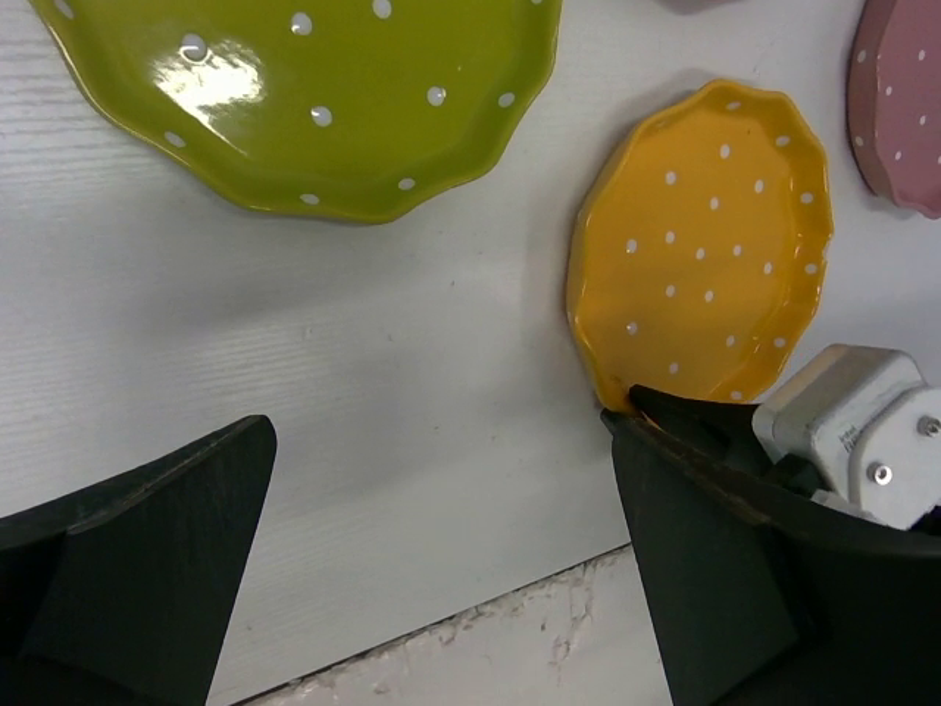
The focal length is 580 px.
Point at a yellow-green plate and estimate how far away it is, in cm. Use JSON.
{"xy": [294, 88], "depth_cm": 21.0}
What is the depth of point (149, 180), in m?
0.204
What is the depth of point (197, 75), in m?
0.196
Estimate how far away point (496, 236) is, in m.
0.272
